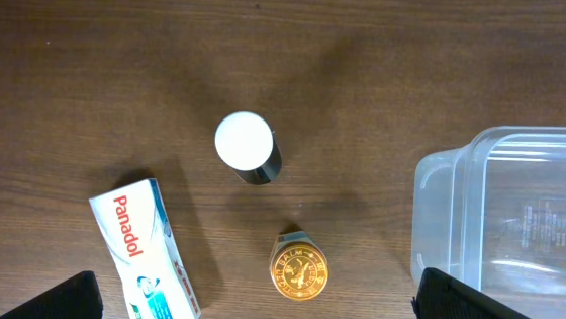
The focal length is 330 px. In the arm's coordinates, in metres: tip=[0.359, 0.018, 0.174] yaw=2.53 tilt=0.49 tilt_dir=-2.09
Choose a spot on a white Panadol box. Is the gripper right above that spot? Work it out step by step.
White Panadol box: pixel (145, 254)
Spot straight below the gripper: (270, 219)
Offset right in the image ~ -0.094 m
Offset up in the image ~ -0.026 m
Image right, in the arm's axes = (cos(yaw), sin(yaw)) = (cos(2.53), sin(2.53)) = (-0.819, 0.574)
Image up, in the arm's axes = (-sin(yaw), cos(yaw)) = (-0.574, -0.819)
Move = offset right * image right + offset up * image up = -0.094 * (-0.819, 0.574) + (-0.026) * (-0.574, -0.819) = (0.092, -0.033) m
Target = tip + move = (0.359, 0.018) + (0.092, -0.033) = (0.451, -0.015) m
Distance to move = sqrt(0.092**2 + (-0.033)**2) = 0.098 m
Lined up (within 0.02 m)? 0.098 >= 0.02, so no
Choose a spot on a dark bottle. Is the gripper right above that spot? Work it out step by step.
Dark bottle: pixel (248, 149)
Spot straight below the gripper: (270, 219)
Offset right in the image ~ -0.010 m
Offset up in the image ~ 0.048 m
Image right, in the arm's axes = (cos(yaw), sin(yaw)) = (cos(2.53), sin(2.53)) = (-0.819, 0.574)
Image up, in the arm's axes = (-sin(yaw), cos(yaw)) = (-0.574, -0.819)
Move = offset right * image right + offset up * image up = -0.010 * (-0.819, 0.574) + 0.048 * (-0.574, -0.819) = (-0.019, -0.045) m
Target = tip + move = (0.359, 0.018) + (-0.019, -0.045) = (0.340, -0.027) m
Distance to move = sqrt((-0.019)**2 + (-0.045)**2) = 0.049 m
Lined up (within 0.02 m)? 0.049 >= 0.02, so no
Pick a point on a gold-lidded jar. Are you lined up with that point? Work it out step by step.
Gold-lidded jar: pixel (298, 270)
Spot straight below the gripper: (270, 219)
Offset right in the image ~ 0.021 m
Offset up in the image ~ -0.029 m
Image right, in the arm's axes = (cos(yaw), sin(yaw)) = (cos(2.53), sin(2.53)) = (-0.819, 0.574)
Image up, in the arm's axes = (-sin(yaw), cos(yaw)) = (-0.574, -0.819)
Move = offset right * image right + offset up * image up = 0.021 * (-0.819, 0.574) + (-0.029) * (-0.574, -0.819) = (-0.001, 0.036) m
Target = tip + move = (0.359, 0.018) + (-0.001, 0.036) = (0.358, 0.054) m
Distance to move = sqrt((-0.001)**2 + 0.036**2) = 0.036 m
Lined up (within 0.02 m)? 0.036 >= 0.02, so no
